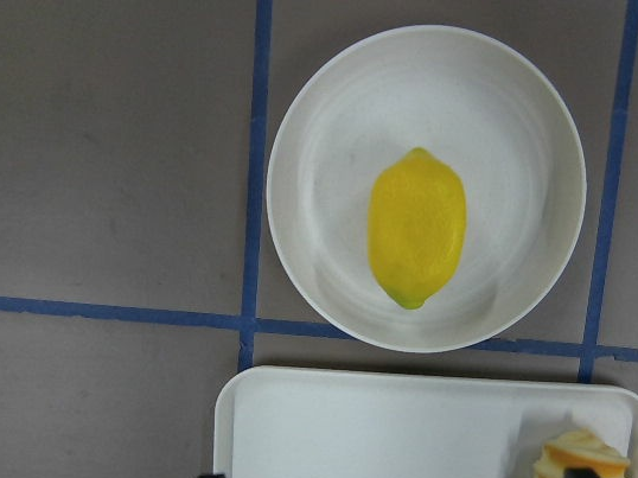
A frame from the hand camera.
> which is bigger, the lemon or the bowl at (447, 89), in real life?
the bowl
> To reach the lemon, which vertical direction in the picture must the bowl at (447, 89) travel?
down
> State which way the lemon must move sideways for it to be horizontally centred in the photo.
left
